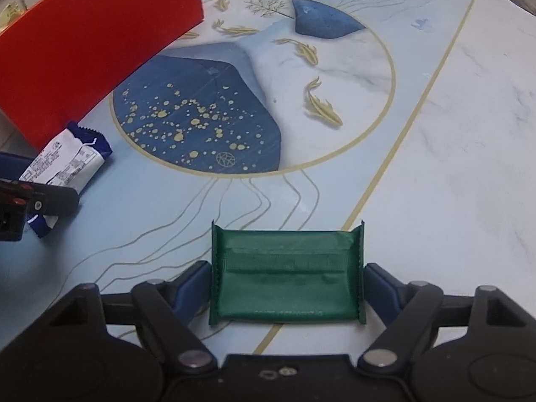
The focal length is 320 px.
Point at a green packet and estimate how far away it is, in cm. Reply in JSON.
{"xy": [268, 275], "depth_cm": 13.8}
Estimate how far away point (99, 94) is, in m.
0.21
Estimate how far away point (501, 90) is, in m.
0.24
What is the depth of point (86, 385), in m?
0.04
